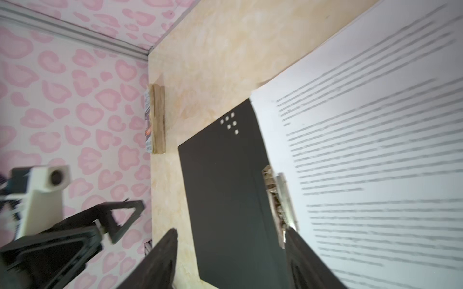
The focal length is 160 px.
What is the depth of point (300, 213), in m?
0.20
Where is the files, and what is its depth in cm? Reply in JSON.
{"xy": [375, 150], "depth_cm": 15.2}
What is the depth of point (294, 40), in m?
0.20
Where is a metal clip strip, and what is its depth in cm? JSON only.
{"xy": [278, 200], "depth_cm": 22.1}
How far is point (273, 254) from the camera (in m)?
0.23
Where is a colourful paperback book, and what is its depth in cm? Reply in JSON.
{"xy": [156, 120], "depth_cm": 48.1}
